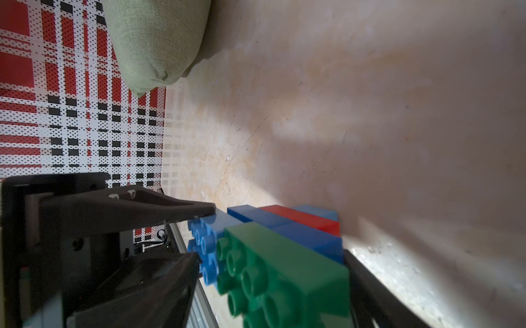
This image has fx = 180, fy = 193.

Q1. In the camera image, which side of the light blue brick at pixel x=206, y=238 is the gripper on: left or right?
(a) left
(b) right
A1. b

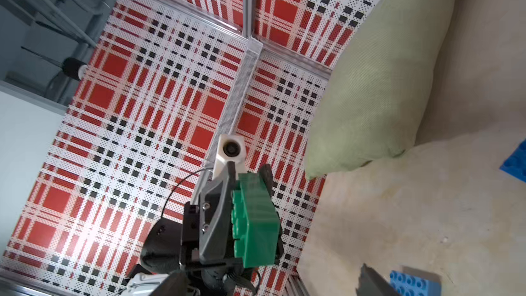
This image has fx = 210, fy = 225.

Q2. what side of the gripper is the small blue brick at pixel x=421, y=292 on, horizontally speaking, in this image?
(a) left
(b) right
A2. b

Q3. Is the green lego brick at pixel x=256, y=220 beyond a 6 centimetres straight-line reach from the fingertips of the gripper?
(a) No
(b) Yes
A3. a

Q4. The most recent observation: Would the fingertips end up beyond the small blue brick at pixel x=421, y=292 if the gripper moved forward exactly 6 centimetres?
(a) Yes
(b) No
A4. b

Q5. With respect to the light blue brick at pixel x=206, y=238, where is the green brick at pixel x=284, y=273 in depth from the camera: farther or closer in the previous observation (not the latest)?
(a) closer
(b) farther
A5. a

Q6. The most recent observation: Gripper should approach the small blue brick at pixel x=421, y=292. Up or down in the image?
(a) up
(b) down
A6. b

